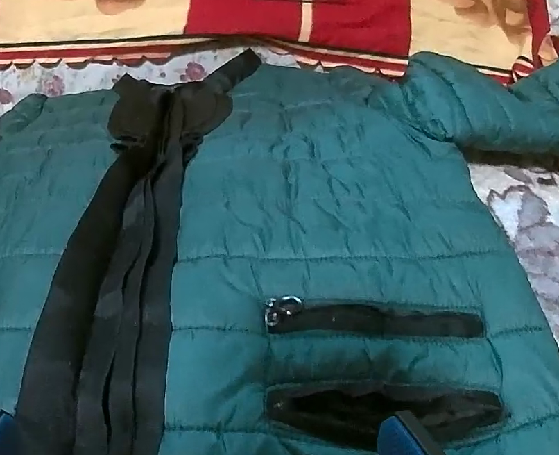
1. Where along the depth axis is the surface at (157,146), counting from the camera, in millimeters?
That's 313 mm.
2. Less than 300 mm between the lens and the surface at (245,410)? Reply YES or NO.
YES.
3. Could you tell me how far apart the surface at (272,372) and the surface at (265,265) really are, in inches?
~2.4 in
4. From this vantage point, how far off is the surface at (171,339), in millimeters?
Around 188 mm.
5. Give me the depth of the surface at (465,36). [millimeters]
Depth: 499 mm.
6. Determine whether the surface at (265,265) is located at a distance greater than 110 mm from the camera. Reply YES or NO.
YES.
